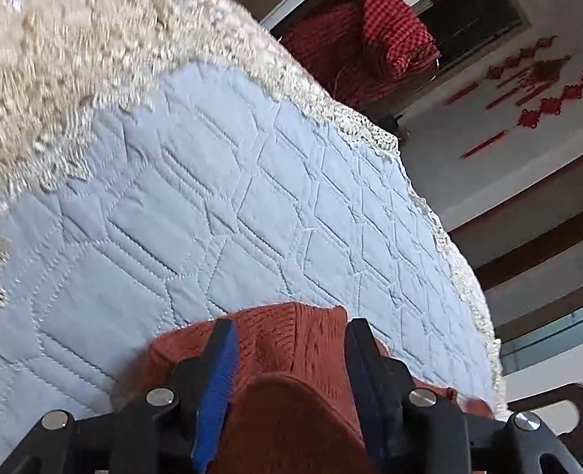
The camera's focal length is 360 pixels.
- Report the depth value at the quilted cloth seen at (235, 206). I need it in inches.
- around 8.7 in
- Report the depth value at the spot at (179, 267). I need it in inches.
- around 6.7 in
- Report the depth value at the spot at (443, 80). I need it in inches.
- around 119.9 in
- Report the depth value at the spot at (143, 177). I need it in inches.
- around 6.9 in
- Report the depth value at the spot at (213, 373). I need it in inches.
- around 3.5 in
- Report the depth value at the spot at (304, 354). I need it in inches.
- around 7.3 in
